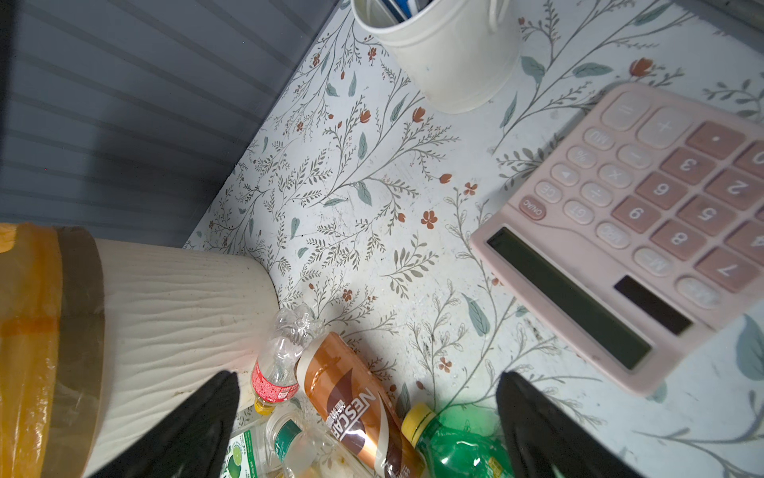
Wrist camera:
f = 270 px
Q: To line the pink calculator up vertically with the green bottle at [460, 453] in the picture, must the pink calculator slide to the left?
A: Yes
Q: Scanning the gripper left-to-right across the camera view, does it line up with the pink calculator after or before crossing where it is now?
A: After
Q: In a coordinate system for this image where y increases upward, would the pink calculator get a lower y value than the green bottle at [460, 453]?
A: No
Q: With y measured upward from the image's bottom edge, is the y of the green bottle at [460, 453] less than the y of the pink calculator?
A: Yes
